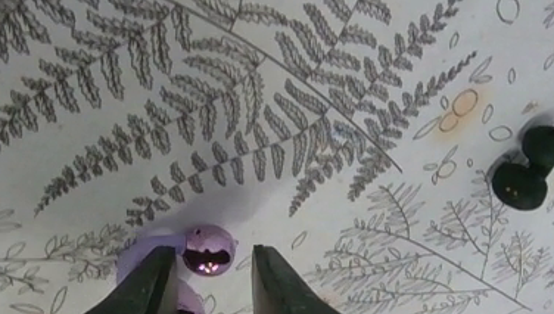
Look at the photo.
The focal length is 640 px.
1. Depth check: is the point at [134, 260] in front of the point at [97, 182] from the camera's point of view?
no
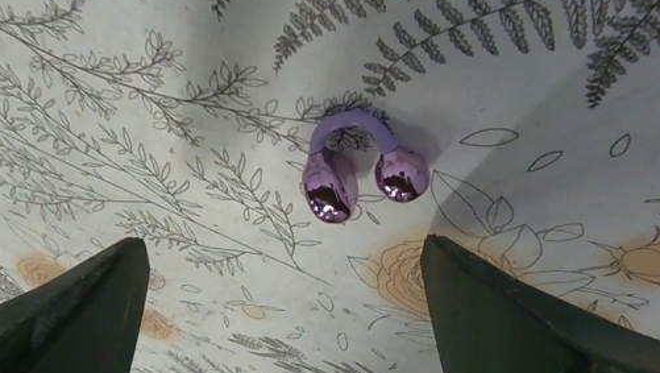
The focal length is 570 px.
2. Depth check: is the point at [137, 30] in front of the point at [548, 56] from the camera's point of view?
no
